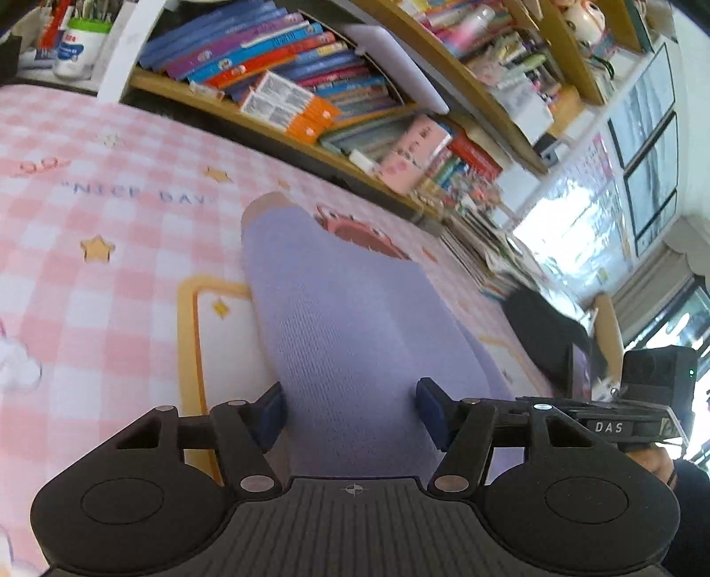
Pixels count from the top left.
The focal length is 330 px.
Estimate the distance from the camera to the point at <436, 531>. I'd estimate 4.7 cm.
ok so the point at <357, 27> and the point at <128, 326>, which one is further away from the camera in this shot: I think the point at <357, 27>.
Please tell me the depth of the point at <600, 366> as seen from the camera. It's roughly 53.7 cm from the lens.
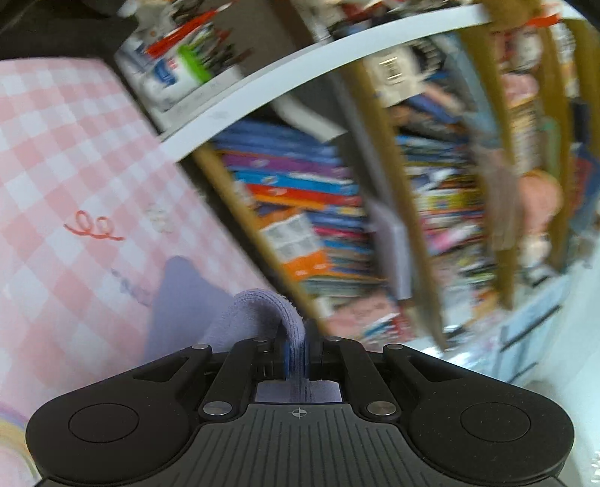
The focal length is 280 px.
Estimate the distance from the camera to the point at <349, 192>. I'd estimate 55.1 cm.
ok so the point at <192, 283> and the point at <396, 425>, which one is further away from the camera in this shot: I think the point at <192, 283>.
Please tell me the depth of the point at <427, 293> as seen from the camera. It's roughly 71.5 cm from the lens.
